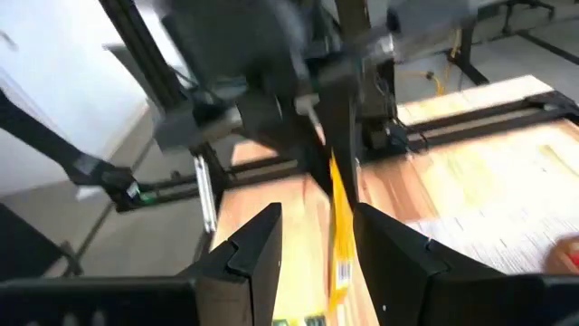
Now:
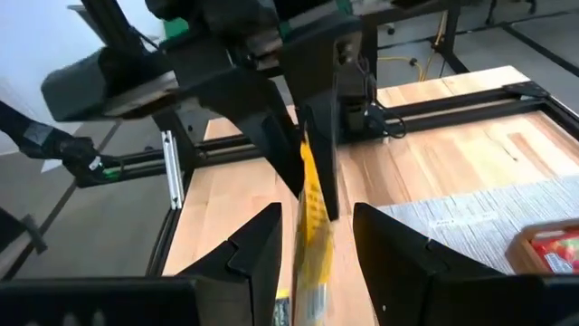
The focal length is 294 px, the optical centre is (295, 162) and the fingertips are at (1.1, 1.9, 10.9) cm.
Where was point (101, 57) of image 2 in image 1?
[194, 111]
